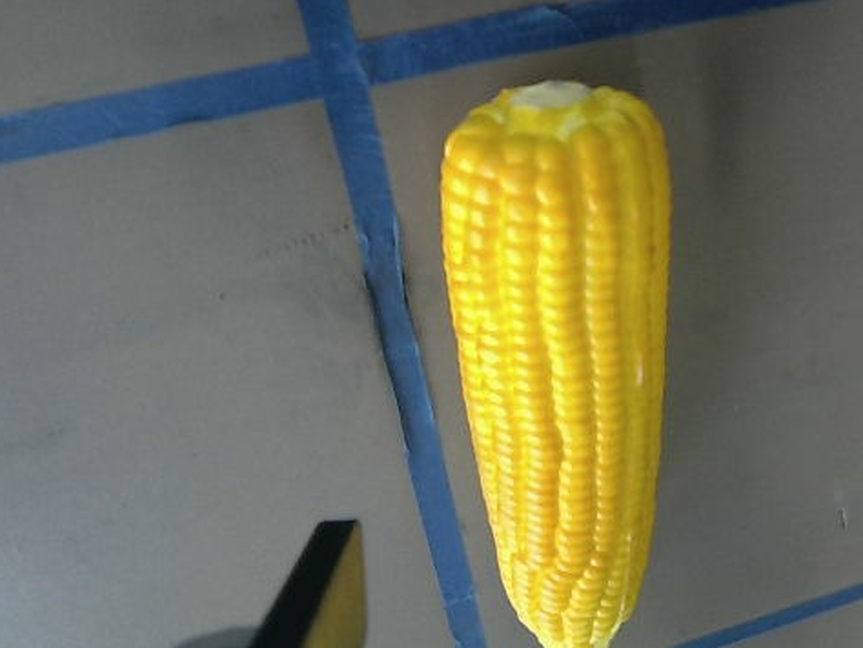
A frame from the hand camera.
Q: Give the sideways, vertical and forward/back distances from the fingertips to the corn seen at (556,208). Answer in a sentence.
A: The corn is 1.1 centimeters to the left, 6.2 centimeters up and 1.2 centimeters forward.
